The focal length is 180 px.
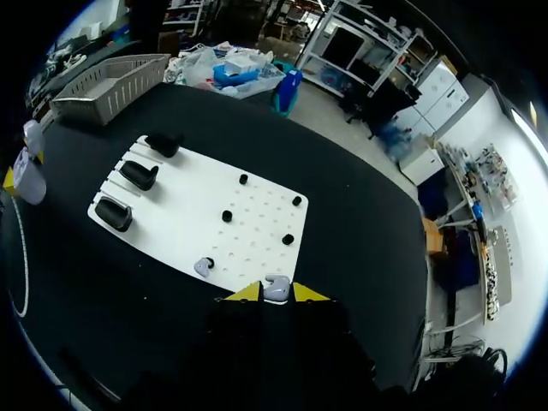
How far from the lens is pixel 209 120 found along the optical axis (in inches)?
11.38

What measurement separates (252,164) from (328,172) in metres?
0.15

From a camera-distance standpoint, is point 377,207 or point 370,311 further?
point 377,207

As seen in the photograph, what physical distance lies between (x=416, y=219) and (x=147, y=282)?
59.5 cm

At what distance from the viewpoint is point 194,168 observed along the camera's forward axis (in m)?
0.23

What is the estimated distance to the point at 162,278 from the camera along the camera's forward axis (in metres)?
0.17

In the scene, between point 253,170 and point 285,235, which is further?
point 253,170

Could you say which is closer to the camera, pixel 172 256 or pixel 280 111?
pixel 172 256

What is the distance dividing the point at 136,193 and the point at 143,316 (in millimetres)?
157

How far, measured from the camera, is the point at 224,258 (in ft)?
0.65

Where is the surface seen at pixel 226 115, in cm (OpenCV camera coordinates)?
(-10.2, -19.8, 30.9)

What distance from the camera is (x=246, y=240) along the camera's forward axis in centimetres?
21.4

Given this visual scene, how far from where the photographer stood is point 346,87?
2221 mm

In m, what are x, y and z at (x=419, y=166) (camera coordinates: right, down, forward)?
(1.955, -0.668, 1.853)

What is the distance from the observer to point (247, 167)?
0.27 metres

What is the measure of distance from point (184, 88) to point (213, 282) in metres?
0.43

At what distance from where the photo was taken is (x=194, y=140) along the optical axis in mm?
259
